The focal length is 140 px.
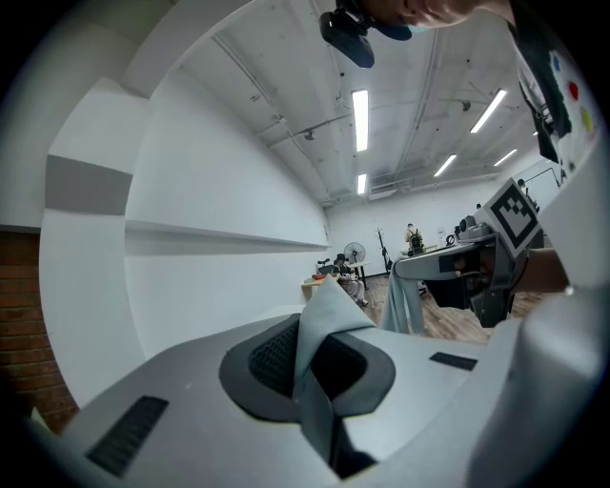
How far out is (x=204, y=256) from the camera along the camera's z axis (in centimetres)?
93.9

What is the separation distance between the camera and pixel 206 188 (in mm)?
899

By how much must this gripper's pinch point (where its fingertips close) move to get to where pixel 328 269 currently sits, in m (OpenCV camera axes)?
(0.648, 0.561, 3.388)

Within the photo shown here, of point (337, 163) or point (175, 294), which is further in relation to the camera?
point (337, 163)

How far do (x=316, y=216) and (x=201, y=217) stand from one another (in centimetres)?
361.1

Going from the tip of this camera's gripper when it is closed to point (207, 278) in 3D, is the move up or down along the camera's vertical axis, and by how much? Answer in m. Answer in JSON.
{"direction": "down", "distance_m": 0.197}

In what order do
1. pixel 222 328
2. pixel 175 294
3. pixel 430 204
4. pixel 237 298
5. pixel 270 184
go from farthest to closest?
1. pixel 430 204
2. pixel 270 184
3. pixel 237 298
4. pixel 222 328
5. pixel 175 294

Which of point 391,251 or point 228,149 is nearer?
point 228,149

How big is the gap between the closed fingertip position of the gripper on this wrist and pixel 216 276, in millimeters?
1138

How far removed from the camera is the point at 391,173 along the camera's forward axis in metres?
4.035

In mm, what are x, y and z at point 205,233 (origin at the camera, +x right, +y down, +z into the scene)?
(-704, -86, 925)

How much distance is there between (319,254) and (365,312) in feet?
6.920

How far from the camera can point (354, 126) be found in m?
2.183

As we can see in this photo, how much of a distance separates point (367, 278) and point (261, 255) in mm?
4469

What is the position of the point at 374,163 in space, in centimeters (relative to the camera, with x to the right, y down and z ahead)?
(203.4, -230.2, 346.4)

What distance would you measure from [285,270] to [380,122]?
335.5cm

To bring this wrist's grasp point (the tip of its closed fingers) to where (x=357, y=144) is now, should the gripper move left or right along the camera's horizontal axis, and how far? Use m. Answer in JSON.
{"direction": "right", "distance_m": 0.950}

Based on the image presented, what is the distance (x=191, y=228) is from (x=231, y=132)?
1237 mm

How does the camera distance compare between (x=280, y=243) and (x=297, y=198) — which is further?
(x=297, y=198)

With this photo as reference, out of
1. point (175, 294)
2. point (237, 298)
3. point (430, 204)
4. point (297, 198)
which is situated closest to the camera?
point (175, 294)

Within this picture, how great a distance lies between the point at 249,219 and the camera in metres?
1.319

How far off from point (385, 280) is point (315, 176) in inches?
146.86

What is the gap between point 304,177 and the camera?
133.75 inches

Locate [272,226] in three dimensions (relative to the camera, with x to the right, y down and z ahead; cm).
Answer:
(-36.1, -22.3, 169.2)

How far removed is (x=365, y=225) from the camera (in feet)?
16.995

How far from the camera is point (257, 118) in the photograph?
152.4 cm

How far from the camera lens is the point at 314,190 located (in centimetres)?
412.9
